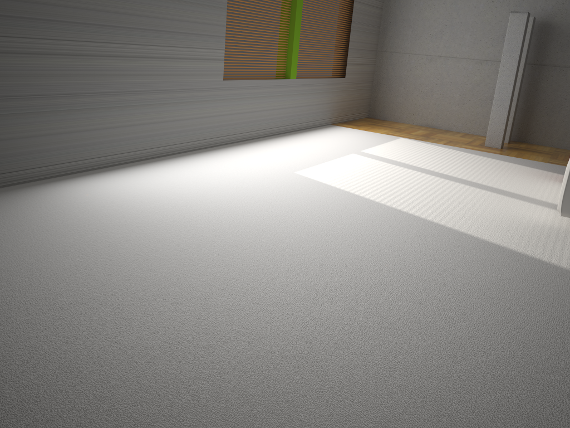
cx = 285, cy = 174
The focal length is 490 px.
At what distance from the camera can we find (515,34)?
6.04 meters

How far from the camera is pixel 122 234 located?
2.66 metres

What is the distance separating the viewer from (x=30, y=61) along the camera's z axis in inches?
127

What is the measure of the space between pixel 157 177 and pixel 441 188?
2.35m

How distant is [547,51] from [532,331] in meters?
5.79

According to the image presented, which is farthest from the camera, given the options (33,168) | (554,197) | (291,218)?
(554,197)

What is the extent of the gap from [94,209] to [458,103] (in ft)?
19.7

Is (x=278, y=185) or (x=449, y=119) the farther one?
(x=449, y=119)

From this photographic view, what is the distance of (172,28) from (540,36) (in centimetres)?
517

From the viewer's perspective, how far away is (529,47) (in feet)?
21.7

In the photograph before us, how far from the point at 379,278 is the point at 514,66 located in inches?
188

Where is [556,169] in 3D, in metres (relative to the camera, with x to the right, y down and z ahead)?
(2.97, -0.05, 5.38)

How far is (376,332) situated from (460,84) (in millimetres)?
6223

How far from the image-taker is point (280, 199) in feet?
11.5

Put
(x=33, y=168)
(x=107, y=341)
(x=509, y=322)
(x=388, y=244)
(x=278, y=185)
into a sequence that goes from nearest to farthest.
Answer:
(x=107, y=341), (x=509, y=322), (x=388, y=244), (x=33, y=168), (x=278, y=185)

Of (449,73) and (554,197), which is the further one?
(449,73)

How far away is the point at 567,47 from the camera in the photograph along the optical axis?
6577mm

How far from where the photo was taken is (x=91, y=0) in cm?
349

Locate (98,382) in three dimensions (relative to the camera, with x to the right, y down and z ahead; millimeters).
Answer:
(-583, 649, 1537)

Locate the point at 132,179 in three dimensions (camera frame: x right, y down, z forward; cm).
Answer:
(-113, 4, 366)

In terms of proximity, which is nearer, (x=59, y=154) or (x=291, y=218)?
(x=291, y=218)

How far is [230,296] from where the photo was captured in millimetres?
2123

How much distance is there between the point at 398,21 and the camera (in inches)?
304
